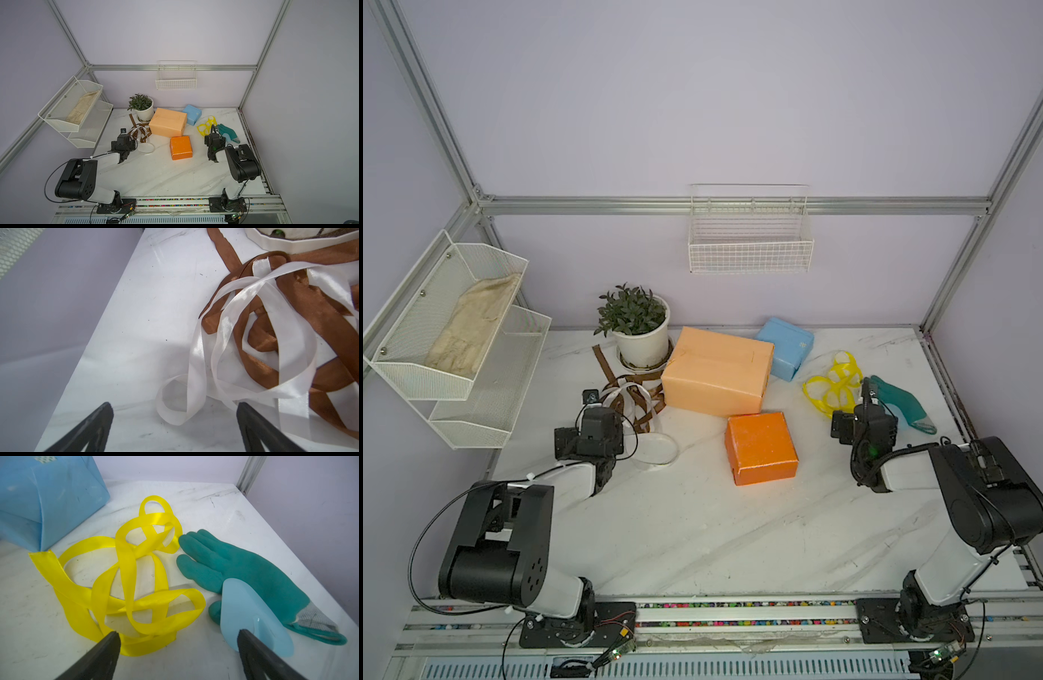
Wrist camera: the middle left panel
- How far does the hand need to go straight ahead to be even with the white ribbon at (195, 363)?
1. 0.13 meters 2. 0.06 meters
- 2
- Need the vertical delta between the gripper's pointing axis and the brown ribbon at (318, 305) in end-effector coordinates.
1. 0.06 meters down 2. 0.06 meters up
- 2
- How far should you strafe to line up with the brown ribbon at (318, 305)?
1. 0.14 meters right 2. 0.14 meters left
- 1
